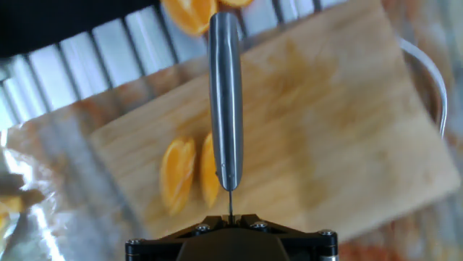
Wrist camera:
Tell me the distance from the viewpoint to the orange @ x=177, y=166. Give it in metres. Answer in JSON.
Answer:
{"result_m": 0.33}
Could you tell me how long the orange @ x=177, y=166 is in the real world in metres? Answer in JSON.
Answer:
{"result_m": 0.08}
